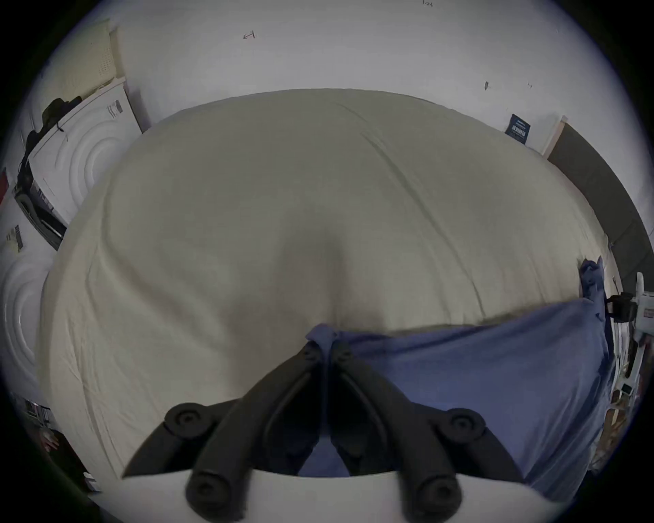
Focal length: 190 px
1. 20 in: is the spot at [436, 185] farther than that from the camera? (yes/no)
No
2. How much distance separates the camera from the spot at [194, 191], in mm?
About 181 mm
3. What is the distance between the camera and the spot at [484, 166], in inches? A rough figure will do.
About 9 in
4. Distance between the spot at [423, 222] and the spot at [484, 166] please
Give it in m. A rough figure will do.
About 0.24 m
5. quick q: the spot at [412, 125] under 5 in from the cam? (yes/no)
No
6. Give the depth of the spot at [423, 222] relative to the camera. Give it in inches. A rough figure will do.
About 6 in
